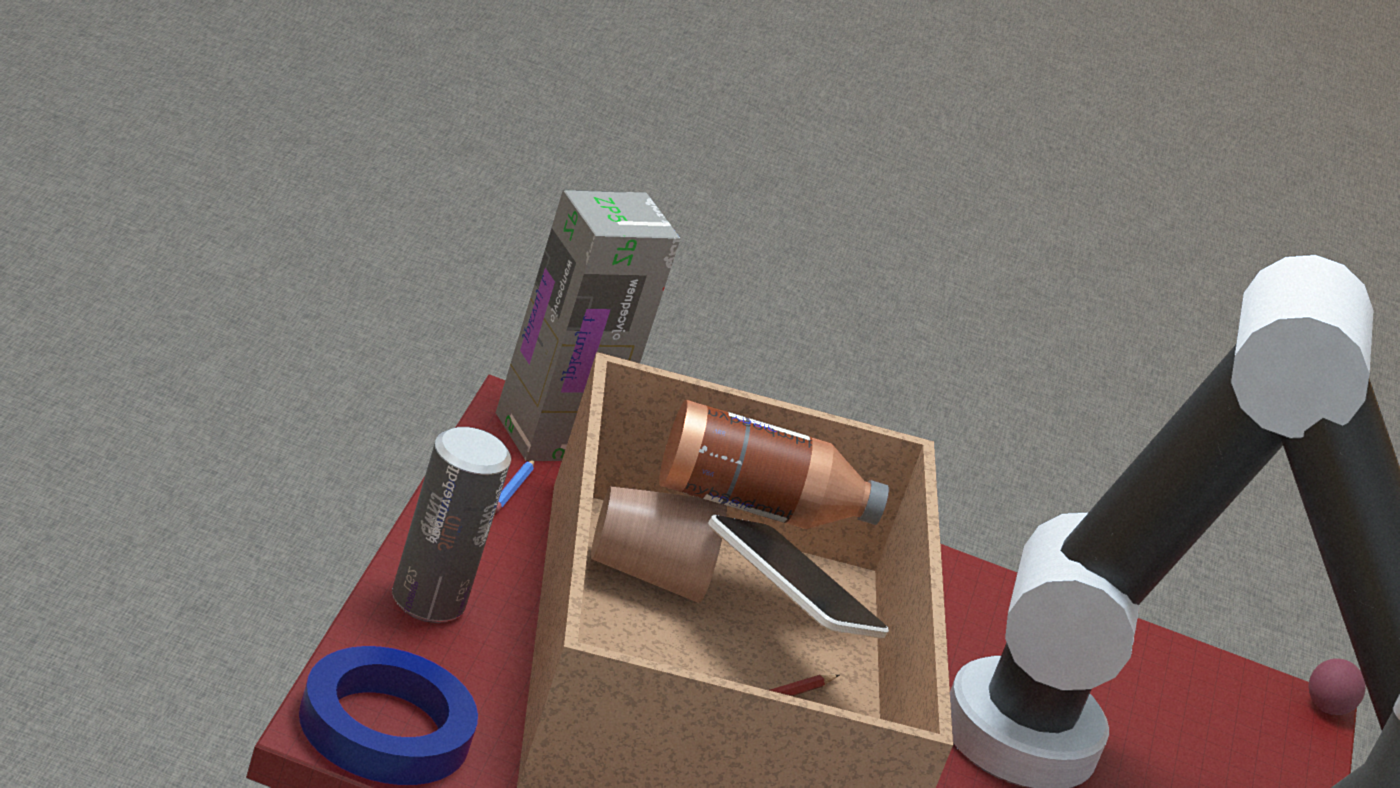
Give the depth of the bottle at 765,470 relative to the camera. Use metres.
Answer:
2.38 m
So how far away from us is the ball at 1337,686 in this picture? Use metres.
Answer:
2.54 m
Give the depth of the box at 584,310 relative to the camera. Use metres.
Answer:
2.48 m
